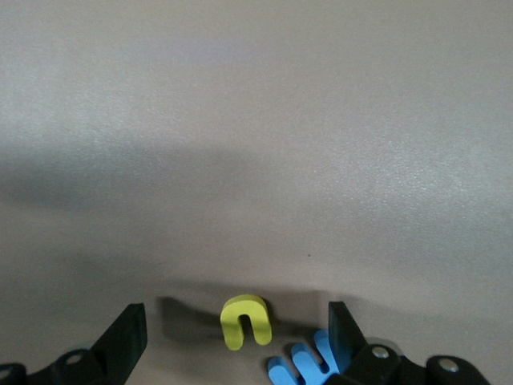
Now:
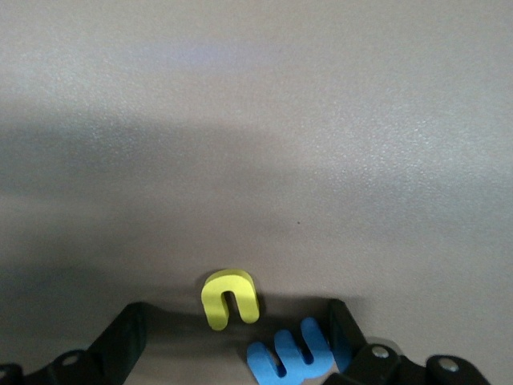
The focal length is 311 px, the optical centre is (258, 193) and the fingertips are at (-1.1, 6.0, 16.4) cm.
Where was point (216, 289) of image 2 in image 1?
[233, 312]
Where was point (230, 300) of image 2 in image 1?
[245, 322]
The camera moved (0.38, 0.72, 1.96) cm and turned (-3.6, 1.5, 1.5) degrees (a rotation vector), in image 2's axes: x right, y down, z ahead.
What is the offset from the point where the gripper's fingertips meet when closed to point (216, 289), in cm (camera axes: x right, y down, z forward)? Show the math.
In image 1: (233, 312)
Lens distortion: small, but the point shifts too little to triangulate reliably
Depth ≈ 13.5 cm
Right of the camera = (x - centre x) * depth / focal length = (216 - 258) * 13.5 / 311 = -1.8 cm
Down from the camera = (y - centre y) * depth / focal length = (289 - 193) * 13.5 / 311 = 4.2 cm
Offset = (right, down, depth) - fingertips = (-1.8, 4.2, 13.5) - (-1.1, 6.0, 16.4) = (-0.7, -1.8, -2.9) cm
Between the fingers? no
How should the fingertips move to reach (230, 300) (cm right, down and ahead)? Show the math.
In image 1: (245, 322)
Lens distortion: small
Corrected for the turn = (245, 322) rotated by (3.6, -1.5, -1.5) degrees = (240, 300)
Parallax in x = 240 - 230 = 10 px
Pixels from centre = 240 - 258 = -18 px
Depth = (focal length * move right - pixels from centre * move ahead) / parallax = (311 * 0.38 - (-18) * 1.96) / 10 = (118.18 - (-35.28)) / 10 = 153.46 / 10 = 15.3 cm
Right of the camera = (x - centre x) * depth / focal length = (230 - 258) * 15.3 / 311 = -1.4 cm
Down from the camera = (y - centre y) * depth / focal length = (300 - 193) * 15.3 / 311 = 5.3 cm
Offset = (right, down, depth) - fingertips = (-1.4, 5.3, 15.3) - (-1.1, 6.0, 16.4) = (-0.3, -0.7, -1.1) cm
Between the fingers? yes
